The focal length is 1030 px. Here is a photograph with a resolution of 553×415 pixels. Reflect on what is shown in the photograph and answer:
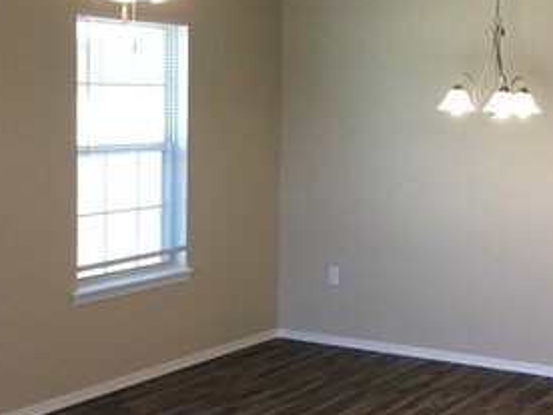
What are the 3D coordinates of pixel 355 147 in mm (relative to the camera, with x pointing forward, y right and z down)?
(6549, 506, -384)

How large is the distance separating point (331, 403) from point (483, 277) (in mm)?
1282

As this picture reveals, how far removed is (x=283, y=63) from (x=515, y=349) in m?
2.36

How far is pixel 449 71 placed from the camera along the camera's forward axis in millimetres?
6122

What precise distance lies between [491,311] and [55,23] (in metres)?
2.96

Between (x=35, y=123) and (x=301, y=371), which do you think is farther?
(x=301, y=371)

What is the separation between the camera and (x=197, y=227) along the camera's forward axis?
621cm

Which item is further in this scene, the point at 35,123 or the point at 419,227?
the point at 419,227

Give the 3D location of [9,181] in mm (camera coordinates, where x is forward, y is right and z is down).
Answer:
(5059, -1255, -128)

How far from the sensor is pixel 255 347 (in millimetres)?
6677

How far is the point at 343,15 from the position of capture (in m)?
6.48

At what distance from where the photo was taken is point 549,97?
5.76 m

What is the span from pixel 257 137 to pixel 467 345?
73.5 inches

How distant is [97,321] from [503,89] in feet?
8.13

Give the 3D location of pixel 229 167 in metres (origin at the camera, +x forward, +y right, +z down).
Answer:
(6.42, -0.28, -0.25)

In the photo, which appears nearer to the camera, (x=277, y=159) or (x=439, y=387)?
(x=439, y=387)

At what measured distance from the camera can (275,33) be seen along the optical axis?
668 centimetres

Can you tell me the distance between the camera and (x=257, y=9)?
21.3ft

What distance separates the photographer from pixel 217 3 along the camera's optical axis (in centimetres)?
616

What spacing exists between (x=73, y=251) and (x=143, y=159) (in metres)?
0.72

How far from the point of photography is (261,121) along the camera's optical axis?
6651mm
